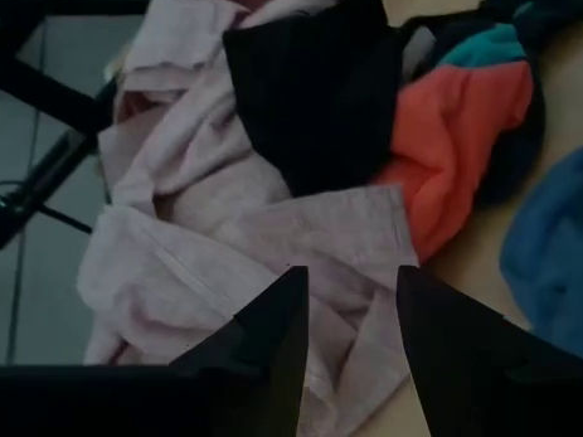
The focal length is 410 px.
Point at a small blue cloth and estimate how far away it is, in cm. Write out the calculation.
Position in the image: (490, 48)
Endpoints: (448, 53), (518, 40)
Size in the image = √((518 - 448)² + (53 - 40)²) = 71 px
Physical size ≈ 3.9 cm
Depth = focal length × physical size / size in the image = 410 × 3.9 / 71 = 22.5 cm
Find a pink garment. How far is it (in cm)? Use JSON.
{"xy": [204, 231], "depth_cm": 25.8}
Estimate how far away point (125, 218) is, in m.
0.27
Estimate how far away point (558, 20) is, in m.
0.24
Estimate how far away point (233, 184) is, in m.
0.27
